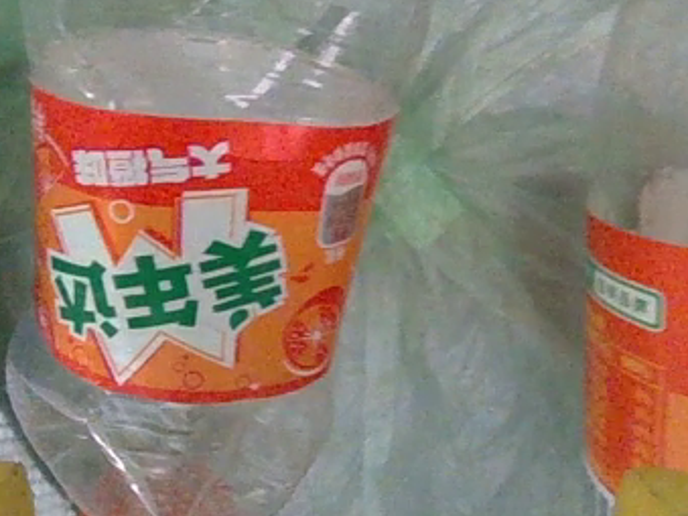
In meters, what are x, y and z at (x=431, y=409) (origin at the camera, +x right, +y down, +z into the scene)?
(0.020, 0.034, 0.183)

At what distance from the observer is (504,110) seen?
0.155 metres

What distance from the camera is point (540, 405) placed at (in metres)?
0.181

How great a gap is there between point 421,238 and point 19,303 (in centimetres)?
8.8

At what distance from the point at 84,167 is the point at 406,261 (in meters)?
0.082

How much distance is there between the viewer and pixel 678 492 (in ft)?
0.277

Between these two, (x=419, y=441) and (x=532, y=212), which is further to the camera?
(x=419, y=441)

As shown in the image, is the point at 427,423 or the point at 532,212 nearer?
the point at 532,212

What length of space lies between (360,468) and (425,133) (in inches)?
3.16

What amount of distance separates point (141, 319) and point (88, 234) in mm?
14

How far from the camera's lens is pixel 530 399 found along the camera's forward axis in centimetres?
18.0

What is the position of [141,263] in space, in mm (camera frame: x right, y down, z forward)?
(-28, 1, 108)

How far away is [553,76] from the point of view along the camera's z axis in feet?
0.498

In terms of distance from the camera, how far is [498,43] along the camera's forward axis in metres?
0.151

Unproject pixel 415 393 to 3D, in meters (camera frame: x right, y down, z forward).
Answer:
(0.016, 0.030, 0.182)

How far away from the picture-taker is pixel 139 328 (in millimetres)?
112

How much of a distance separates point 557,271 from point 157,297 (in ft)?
0.297

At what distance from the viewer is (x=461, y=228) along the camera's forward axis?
0.544 ft

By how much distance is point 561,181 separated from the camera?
159mm
